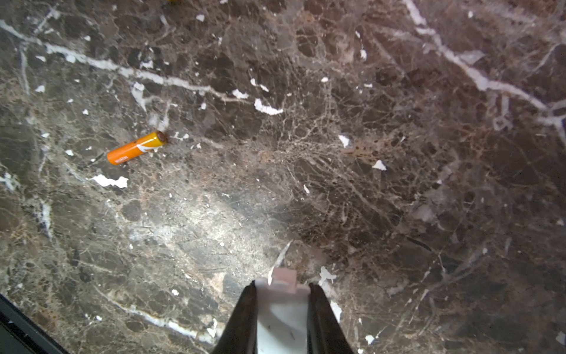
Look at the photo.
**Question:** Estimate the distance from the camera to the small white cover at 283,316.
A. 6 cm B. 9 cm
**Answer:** B.

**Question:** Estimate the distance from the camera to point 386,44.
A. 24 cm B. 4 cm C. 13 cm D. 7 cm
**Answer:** C.

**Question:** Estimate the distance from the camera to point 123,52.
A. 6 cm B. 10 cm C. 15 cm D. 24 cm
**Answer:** C.

